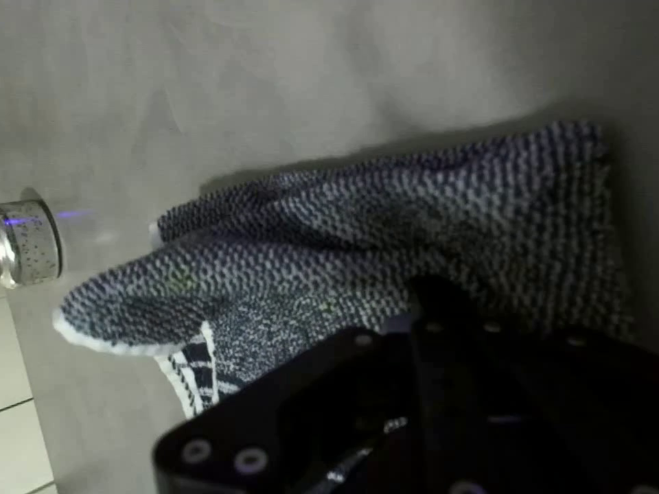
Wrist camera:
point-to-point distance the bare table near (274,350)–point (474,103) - Bare table not found
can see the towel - Yes
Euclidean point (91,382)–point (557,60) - 48.8 cm
